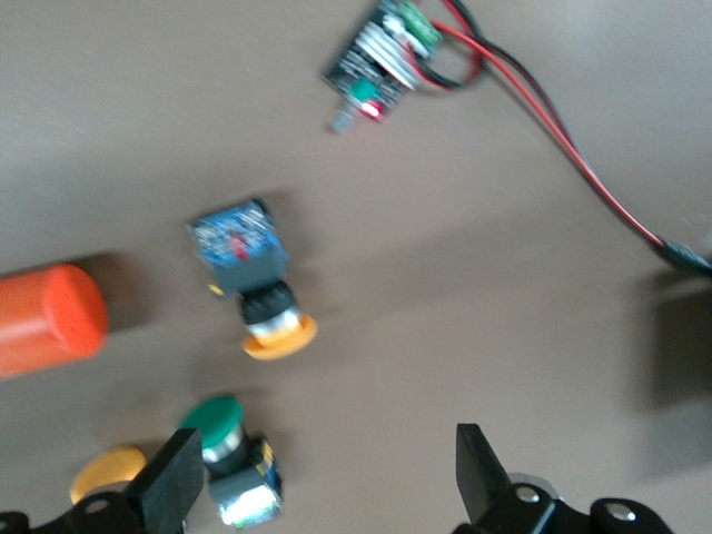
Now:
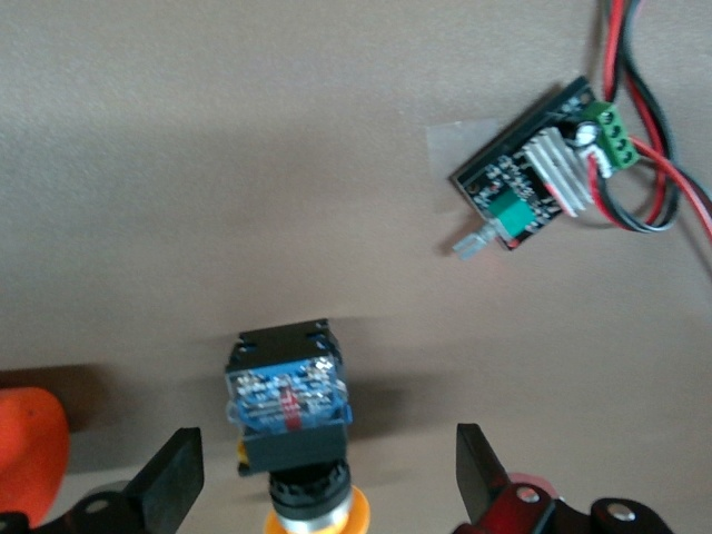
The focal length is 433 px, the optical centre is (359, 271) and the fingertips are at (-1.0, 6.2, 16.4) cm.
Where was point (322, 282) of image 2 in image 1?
[246, 165]
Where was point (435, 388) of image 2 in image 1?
[351, 236]
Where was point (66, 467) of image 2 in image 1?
[108, 324]
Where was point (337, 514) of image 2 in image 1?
[285, 318]
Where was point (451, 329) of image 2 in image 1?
[350, 189]
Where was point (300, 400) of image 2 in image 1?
[244, 239]
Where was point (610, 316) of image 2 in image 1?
[467, 162]
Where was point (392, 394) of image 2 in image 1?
[318, 243]
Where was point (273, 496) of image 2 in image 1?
[242, 316]
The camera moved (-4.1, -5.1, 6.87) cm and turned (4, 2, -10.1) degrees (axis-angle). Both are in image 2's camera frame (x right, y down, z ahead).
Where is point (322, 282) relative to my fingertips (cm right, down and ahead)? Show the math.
In image 1: (246, 165)
Lens distortion: small
Corrected for the turn = (246, 165) rotated by (-4, -2, 10.1) degrees = (249, 176)
Disparity in y = 176 - 282 = -106 px
Pixels from centre = 176 - 271 = -95 px
Depth = (focal length * move down - pixels from centre * move ahead) / disparity = (433 * (-5.1) - (-95) * 6.87) / (-106) = (-2208.3 - (-652.65)) / (-106) = -1555.65 / (-106) = 14.7 cm
Right of the camera = (x - centre x) * depth / focal length = (322 - 359) * 14.7 / 433 = -1.3 cm
Down from the camera = (y - centre y) * depth / focal length = (282 - 271) * 14.7 / 433 = 0.4 cm
Offset = (right, down, depth) - fingertips = (-1.3, 0.4, 14.7) - (-1.0, 6.2, 16.4) = (-0.3, -5.8, -1.7) cm
If I closed now, would that point be between the fingertips? no
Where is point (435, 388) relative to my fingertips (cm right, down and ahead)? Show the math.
In image 1: (351, 236)
Lens distortion: small
Corrected for the turn = (351, 236) rotated by (-4, -2, 10.1) degrees = (340, 264)
Disparity in y = 264 - 388 = -124 px
Pixels from centre = 264 - 271 = -7 px
Depth = (focal length * move down - pixels from centre * move ahead) / disparity = (433 * (-5.1) - (-7) * 6.87) / (-124) = (-2208.3 - (-48.09)) / (-124) = -2160.21 / (-124) = 17.4 cm
Right of the camera = (x - centre x) * depth / focal length = (435 - 359) * 17.4 / 433 = 3.1 cm
Down from the camera = (y - centre y) * depth / focal length = (388 - 271) * 17.4 / 433 = 4.7 cm
Offset = (right, down, depth) - fingertips = (3.1, 4.7, 17.4) - (-1.0, 6.2, 16.4) = (4.1, -1.5, 1.0) cm
If I closed now, would that point be between the fingertips? maybe
